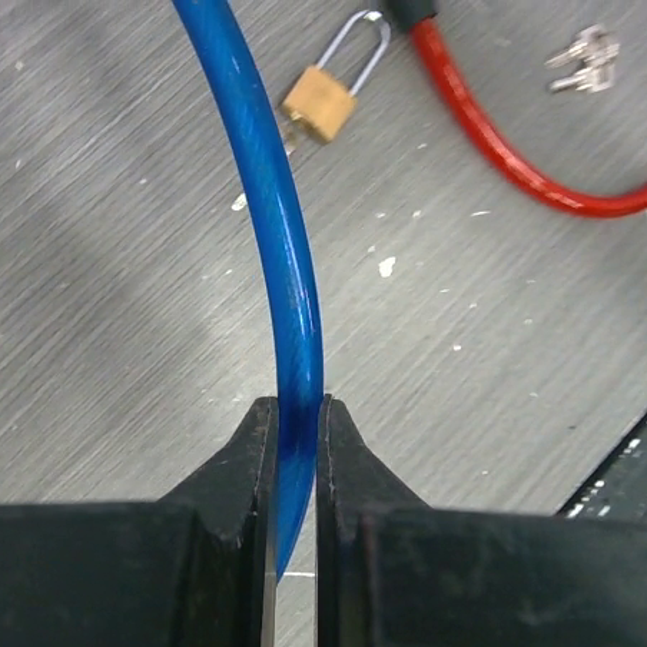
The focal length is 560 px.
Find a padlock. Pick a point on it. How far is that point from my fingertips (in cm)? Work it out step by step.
Where the fingertips would meet: at (292, 410), depth ≈ 14.9 cm
Padlock: at (318, 103), depth ≈ 27.1 cm
Ahead = object depth - fingertip depth = 27.1 - 14.9 = 12.2 cm
Right of the fingertips ≈ 1.1 cm
Down from the fingertips ≈ -13.4 cm
Total distance = sqrt(ahead^2 + right^2 + down^2) = sqrt(12.2^2 + 1.1^2 + (-13.4)^2) = 18.2 cm
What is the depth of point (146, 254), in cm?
26.7
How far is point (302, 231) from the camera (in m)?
0.132
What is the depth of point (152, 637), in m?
0.031
